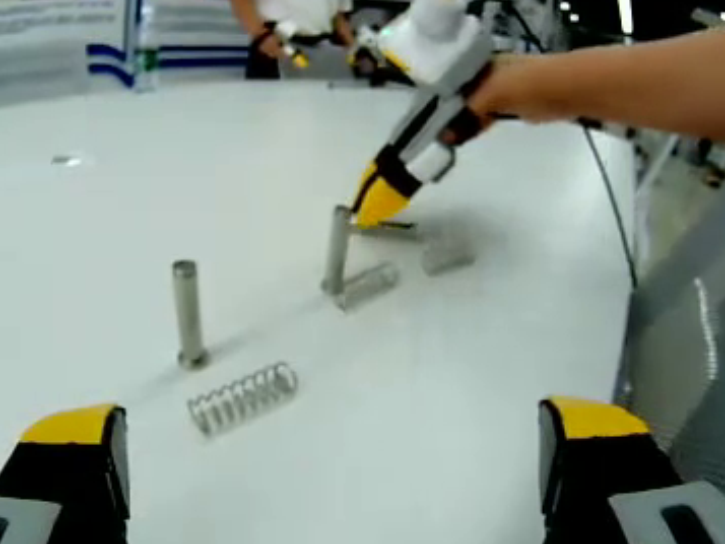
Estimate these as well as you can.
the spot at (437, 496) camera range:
0.16 meters
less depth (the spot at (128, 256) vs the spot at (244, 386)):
the spot at (244, 386)
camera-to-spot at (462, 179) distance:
0.56 meters
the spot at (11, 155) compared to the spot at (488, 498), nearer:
the spot at (488, 498)
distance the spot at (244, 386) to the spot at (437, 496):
0.10 meters
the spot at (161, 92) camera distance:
0.93 meters
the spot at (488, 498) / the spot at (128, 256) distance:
0.28 meters
